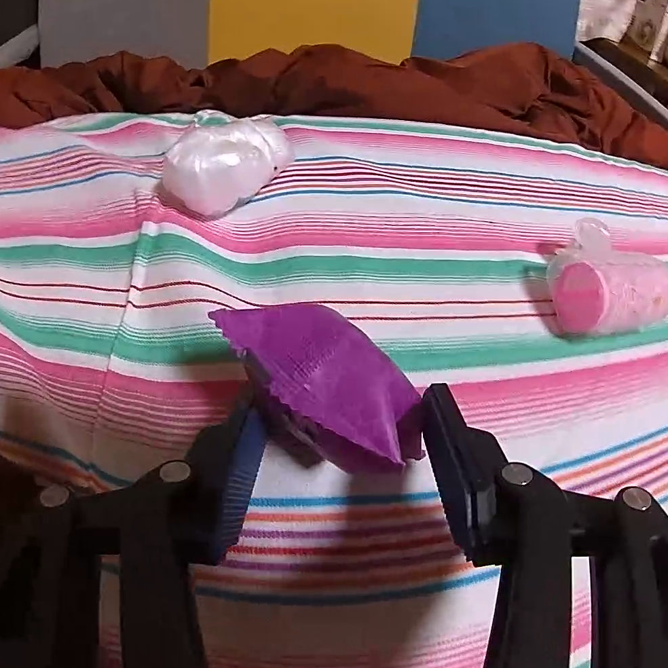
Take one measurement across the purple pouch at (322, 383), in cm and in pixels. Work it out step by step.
Real size ≈ 5.5 cm
Edges: (245, 309), (405, 462)
Size in the image = √((405 - 245)² + (462 - 309)²) = 221 px
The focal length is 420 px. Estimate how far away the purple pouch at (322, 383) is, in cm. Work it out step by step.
Depth = focal length × real size / size in the image = 420 × 5.5 / 221 = 10.5 cm
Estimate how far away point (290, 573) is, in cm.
9.7
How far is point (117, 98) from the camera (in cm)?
32.7
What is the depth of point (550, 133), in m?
0.33
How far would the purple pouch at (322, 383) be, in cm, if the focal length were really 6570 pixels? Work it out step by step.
Depth = focal length × real size / size in the image = 6570 × 5.5 / 221 = 163.5 cm
